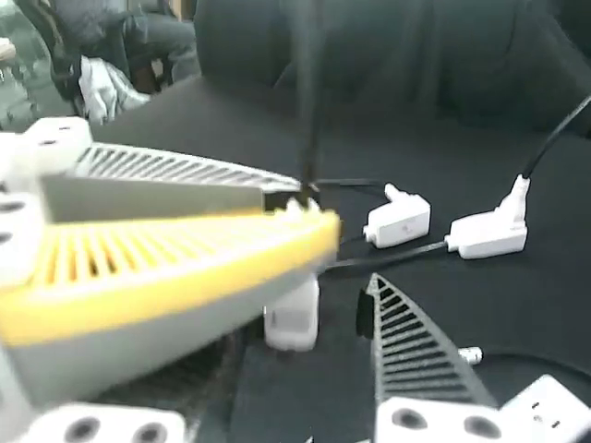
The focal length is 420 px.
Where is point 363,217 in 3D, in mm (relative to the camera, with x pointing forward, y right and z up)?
(396, 69, -2)

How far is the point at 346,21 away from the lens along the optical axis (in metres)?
0.540

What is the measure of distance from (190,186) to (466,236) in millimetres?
277

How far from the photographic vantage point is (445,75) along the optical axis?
502 millimetres

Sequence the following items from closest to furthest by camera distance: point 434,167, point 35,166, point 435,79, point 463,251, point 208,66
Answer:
1. point 35,166
2. point 463,251
3. point 434,167
4. point 435,79
5. point 208,66

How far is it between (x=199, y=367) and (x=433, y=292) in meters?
0.253

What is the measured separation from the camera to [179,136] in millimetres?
582

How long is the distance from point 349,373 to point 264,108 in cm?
42.5

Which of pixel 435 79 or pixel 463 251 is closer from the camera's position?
pixel 463 251

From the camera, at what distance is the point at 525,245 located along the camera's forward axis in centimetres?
33.3

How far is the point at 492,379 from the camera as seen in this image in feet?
0.822

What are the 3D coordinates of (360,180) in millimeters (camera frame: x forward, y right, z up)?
(439, 74, 37)

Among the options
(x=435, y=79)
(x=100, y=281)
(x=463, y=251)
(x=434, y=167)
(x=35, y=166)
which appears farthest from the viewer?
(x=435, y=79)

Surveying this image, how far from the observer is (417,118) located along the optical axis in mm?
516

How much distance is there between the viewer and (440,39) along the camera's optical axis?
0.483 m

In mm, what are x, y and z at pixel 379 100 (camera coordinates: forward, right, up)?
(567, 121, 155)

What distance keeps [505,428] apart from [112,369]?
0.226 ft

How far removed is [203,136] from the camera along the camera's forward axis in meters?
0.570

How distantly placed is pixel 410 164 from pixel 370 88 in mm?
171

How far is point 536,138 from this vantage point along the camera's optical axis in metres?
0.449

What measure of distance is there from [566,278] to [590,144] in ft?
0.622

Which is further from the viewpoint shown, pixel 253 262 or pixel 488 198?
pixel 488 198

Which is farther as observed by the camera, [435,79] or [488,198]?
[435,79]
